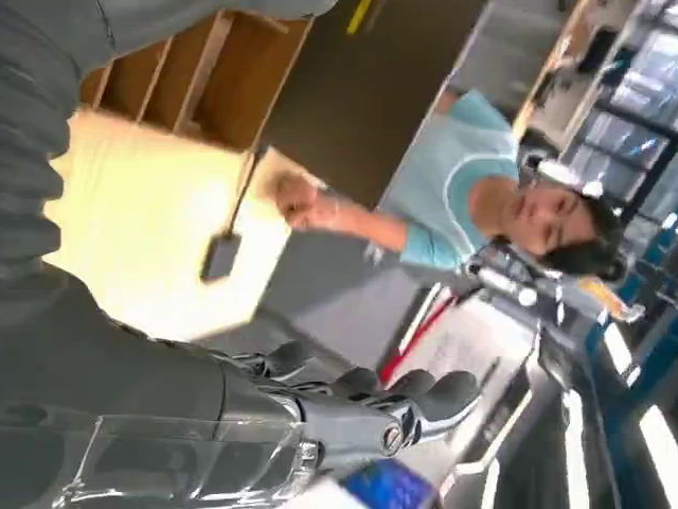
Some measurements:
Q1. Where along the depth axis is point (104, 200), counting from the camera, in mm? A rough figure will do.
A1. 452 mm

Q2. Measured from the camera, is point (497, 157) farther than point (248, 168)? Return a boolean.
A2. true

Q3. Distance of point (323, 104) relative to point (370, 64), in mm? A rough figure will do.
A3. 62 mm

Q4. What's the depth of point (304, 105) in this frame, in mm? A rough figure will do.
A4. 469 mm

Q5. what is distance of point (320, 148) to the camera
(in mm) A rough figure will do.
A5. 455 mm

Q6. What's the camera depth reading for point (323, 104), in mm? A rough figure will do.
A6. 453 mm

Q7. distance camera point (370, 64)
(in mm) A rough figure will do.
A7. 418 mm

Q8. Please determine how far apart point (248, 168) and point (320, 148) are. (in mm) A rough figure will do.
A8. 215 mm

